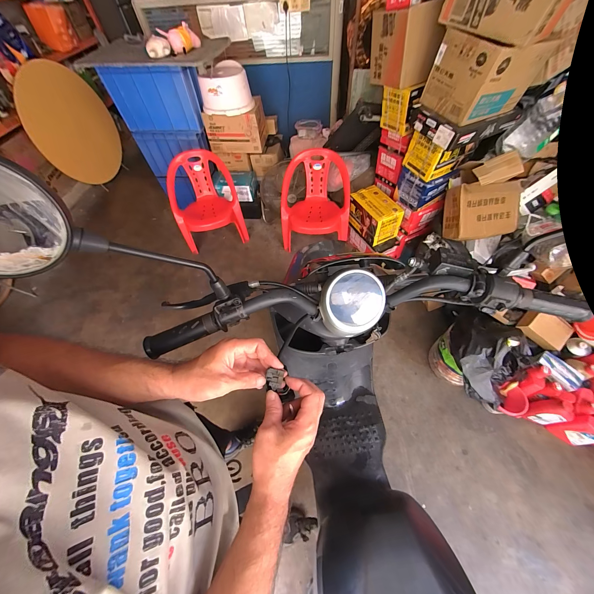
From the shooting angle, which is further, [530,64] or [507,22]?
[530,64]

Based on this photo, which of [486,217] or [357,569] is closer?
[357,569]

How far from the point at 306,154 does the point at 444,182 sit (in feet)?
3.049

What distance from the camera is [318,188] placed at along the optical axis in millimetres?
1910

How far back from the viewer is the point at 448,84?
115.0cm

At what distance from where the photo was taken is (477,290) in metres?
0.380

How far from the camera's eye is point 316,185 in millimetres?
1911

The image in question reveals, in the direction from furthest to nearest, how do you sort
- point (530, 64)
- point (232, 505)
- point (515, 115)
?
point (515, 115), point (530, 64), point (232, 505)

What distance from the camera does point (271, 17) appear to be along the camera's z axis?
1676 millimetres

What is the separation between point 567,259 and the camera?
1236 millimetres

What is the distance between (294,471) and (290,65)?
8.451 ft

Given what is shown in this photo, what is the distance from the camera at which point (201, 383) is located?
31.6 cm

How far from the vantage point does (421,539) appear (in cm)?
48.4

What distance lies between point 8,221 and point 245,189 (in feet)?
6.309

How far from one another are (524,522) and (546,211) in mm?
1601

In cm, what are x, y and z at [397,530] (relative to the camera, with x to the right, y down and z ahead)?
(19.6, 45.7, 48.8)

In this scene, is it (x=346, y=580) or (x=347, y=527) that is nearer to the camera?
(x=346, y=580)

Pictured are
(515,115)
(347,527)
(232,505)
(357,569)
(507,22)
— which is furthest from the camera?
(515,115)

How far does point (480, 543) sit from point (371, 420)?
2.420 feet

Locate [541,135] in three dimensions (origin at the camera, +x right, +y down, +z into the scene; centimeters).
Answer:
(126.7, -83.9, 129.6)

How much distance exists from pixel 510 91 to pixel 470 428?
1643 millimetres

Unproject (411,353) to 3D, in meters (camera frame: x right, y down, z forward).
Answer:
(0.689, 0.341, 1.508)

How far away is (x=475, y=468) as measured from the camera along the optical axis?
1.209 metres
